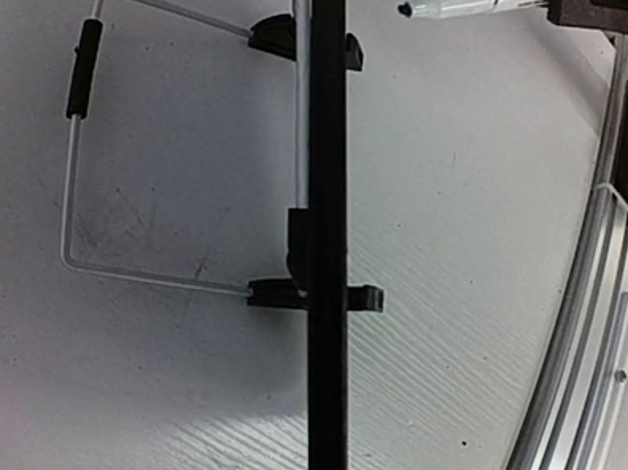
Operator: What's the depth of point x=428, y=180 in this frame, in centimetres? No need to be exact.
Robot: The camera is 36 cm from point x=428, y=180.
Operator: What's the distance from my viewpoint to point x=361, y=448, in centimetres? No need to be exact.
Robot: 29 cm from the camera.
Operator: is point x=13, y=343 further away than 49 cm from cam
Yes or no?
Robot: No
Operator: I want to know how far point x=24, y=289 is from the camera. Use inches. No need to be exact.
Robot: Looks like 9 in.
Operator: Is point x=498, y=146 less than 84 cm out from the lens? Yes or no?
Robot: Yes
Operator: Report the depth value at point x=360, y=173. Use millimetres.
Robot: Maybe 336 mm.
